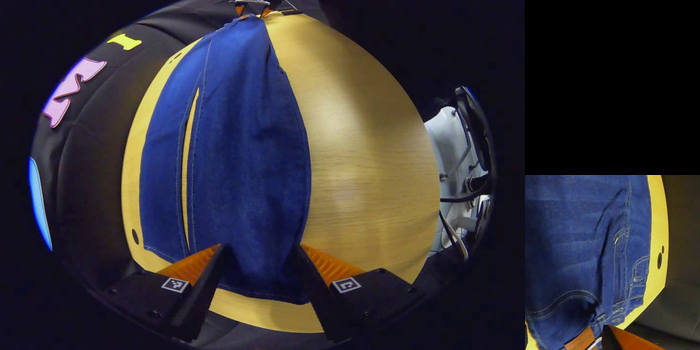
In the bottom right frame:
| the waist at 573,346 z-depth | 145 mm. |
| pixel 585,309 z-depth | 160 mm. |
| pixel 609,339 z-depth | 119 mm. |
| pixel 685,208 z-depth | 497 mm. |
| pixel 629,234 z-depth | 248 mm. |
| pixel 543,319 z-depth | 119 mm. |
